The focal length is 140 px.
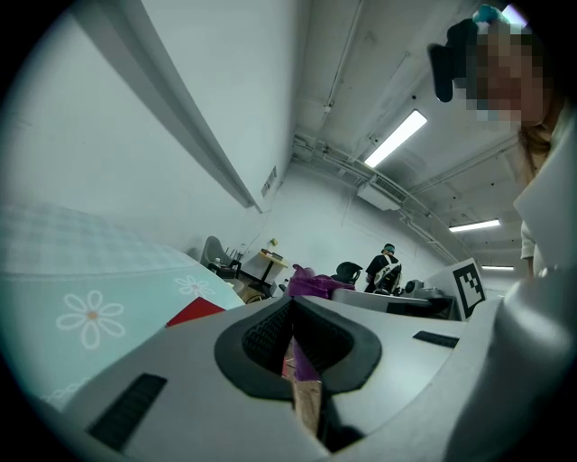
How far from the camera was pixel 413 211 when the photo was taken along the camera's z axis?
2589mm

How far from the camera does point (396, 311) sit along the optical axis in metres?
0.089

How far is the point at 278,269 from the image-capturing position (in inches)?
108.98

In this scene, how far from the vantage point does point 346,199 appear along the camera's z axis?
120.46 inches

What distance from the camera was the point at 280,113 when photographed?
1.344m

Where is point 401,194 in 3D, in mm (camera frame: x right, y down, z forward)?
(2281, -705, 2276)

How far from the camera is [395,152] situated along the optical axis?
6.290ft

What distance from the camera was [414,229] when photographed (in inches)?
105.60

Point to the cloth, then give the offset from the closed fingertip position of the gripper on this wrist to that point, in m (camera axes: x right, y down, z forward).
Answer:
(311, 284), offset (0.014, 0.003, 0.022)

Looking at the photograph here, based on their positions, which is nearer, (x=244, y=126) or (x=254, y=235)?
(x=244, y=126)

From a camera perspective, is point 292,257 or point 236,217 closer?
point 236,217

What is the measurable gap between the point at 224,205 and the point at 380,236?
342.8 centimetres

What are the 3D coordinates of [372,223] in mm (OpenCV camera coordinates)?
(2039, -139, 3042)

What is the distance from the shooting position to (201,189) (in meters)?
1.042

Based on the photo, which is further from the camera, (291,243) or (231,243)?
(291,243)

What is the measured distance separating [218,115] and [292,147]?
2266 mm

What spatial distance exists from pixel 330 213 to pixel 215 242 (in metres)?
2.444

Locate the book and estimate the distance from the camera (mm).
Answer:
(194, 313), 261 mm

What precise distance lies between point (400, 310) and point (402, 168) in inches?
127.21
